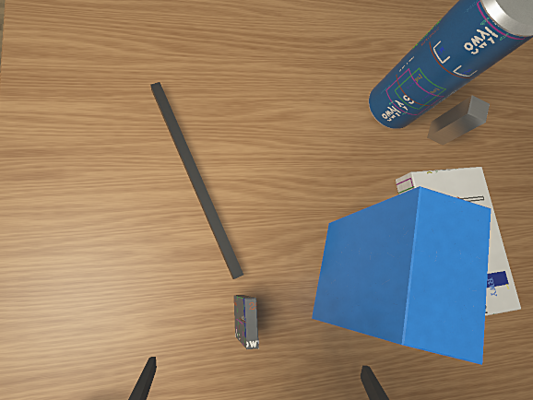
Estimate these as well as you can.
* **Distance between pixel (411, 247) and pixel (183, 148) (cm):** 19
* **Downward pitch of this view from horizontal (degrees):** 69
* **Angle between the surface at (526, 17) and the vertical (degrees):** 90
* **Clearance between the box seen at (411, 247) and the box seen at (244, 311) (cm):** 6
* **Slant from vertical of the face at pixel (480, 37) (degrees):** 0
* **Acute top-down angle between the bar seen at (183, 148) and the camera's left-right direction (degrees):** 65
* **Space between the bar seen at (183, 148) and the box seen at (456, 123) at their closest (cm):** 24
